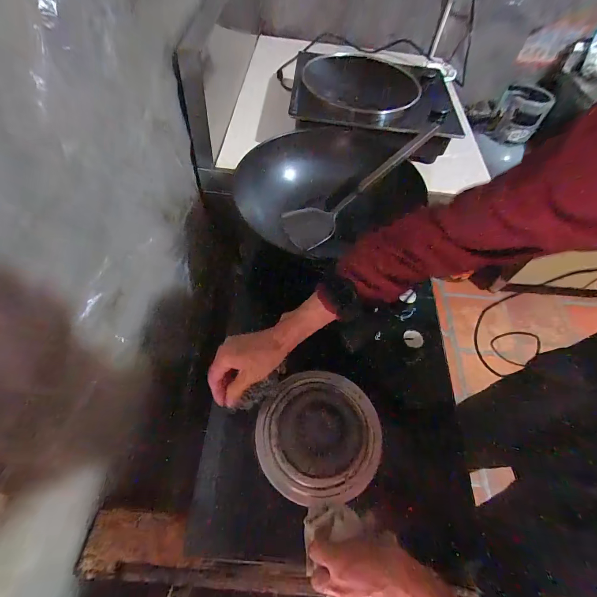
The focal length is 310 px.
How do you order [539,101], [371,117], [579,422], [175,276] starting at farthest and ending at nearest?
[539,101]
[371,117]
[175,276]
[579,422]

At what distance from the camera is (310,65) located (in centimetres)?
86.3

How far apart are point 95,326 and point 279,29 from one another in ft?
4.671

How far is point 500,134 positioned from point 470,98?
20.9cm

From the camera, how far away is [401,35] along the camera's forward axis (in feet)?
3.884

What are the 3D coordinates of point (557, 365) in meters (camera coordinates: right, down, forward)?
(0.390, 0.101, 0.467)

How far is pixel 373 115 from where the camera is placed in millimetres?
741

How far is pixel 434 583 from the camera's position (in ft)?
1.049

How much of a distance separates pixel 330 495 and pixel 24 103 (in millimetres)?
562

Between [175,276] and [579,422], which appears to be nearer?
[579,422]

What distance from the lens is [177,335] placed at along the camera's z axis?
1.900ft

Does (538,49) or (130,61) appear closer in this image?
(130,61)

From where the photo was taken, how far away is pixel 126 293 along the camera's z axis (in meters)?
0.475

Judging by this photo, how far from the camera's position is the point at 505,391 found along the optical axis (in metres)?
0.489

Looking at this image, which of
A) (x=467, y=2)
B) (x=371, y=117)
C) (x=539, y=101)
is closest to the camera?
(x=371, y=117)

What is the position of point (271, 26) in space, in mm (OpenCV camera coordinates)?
(-108, -1086, 1242)

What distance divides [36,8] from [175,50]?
286mm

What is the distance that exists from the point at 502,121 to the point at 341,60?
0.800m

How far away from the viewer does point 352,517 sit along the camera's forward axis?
16.16 inches

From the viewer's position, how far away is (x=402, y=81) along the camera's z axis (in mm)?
911

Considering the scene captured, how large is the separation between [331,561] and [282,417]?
0.182 metres

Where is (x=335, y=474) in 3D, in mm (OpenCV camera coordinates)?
(53, 254, 449)

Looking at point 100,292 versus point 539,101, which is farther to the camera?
point 539,101
